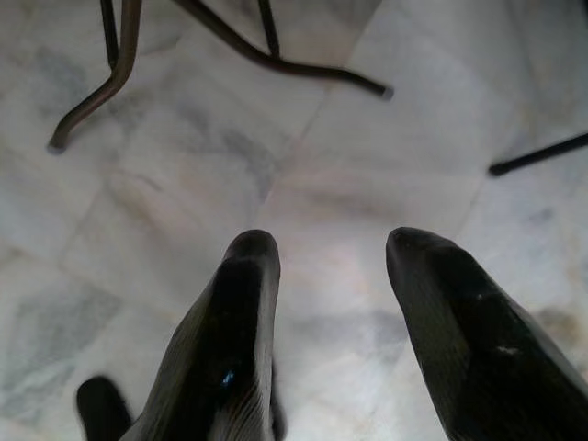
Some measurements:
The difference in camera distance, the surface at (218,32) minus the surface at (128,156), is -9.3 inches.
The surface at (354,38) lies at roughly 30.3 inches from the camera.
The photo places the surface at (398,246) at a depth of 3.7 inches.
